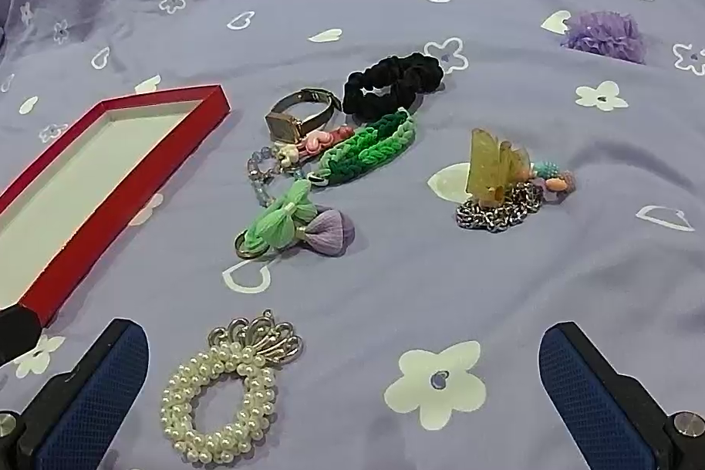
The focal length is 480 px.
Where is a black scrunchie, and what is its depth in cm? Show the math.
Location: (417, 73)
Opposite edges: (342, 102), (440, 67)
Span in the image = sqrt((440 - 342)^2 + (102 - 67)^2) = 104 px
True span ≈ 8.6 cm
Depth = focal length * true span / span in the image = 480 * 8.6 / 104 = 39.7 cm
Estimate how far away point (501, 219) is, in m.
0.27
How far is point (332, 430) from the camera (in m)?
0.18
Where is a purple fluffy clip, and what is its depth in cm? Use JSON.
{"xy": [610, 35], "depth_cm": 34.5}
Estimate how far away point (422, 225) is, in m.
0.28
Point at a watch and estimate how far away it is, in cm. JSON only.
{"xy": [289, 129], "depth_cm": 38.2}
